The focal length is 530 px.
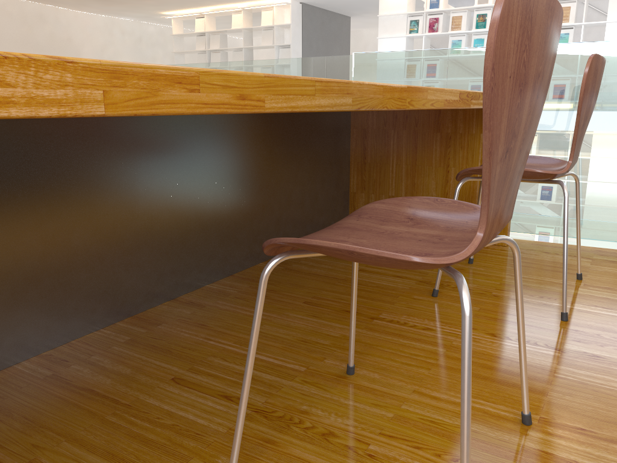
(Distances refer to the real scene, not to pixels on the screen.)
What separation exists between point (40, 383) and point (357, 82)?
2.91 feet

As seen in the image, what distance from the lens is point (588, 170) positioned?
6.96 ft

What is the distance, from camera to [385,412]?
3.32 feet

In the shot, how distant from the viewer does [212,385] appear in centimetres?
111

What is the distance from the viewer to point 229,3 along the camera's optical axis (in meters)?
9.53

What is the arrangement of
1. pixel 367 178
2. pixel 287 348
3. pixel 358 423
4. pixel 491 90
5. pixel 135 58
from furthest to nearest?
1. pixel 135 58
2. pixel 367 178
3. pixel 287 348
4. pixel 358 423
5. pixel 491 90

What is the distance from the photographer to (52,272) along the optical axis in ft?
4.12

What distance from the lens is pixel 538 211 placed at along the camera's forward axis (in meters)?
2.24

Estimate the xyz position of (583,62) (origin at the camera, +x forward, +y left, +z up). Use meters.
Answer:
(2.05, -1.06, 0.65)

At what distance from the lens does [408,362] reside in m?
1.21

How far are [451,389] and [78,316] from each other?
0.90 metres

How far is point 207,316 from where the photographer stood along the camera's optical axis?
58.0 inches

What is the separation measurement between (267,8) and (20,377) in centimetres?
942

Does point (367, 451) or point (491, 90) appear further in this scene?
point (367, 451)

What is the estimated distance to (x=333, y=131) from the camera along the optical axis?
7.62 ft

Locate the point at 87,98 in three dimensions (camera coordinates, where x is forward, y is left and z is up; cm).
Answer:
(46, 19, 11)

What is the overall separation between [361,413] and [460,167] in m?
1.47

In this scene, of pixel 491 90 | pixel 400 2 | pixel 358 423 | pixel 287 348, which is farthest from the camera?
pixel 400 2

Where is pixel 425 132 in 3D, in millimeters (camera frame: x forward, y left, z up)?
(2280, -497, 420)

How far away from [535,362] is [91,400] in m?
0.96

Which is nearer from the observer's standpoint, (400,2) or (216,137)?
(216,137)

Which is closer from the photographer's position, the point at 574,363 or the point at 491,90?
the point at 491,90

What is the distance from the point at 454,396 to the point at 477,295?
2.04 feet
